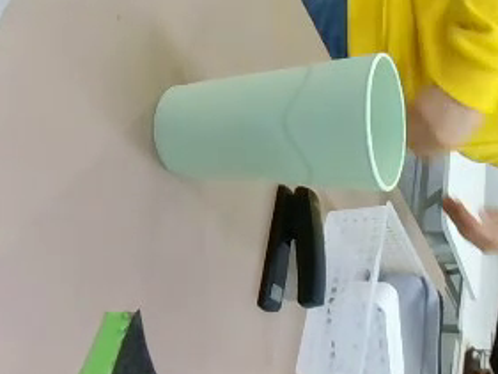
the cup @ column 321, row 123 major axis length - 175 mm
